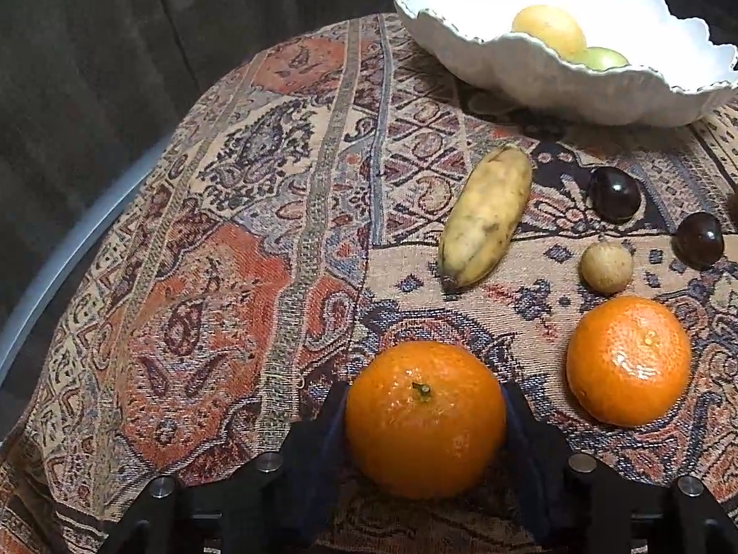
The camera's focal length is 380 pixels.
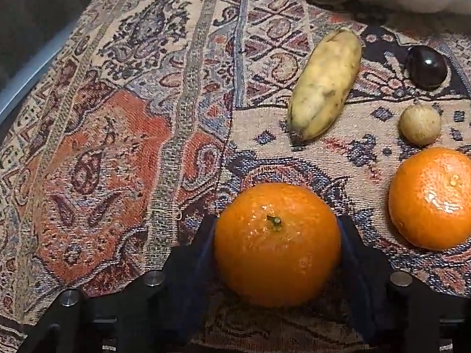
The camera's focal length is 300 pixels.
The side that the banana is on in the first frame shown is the right.
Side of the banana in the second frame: right.
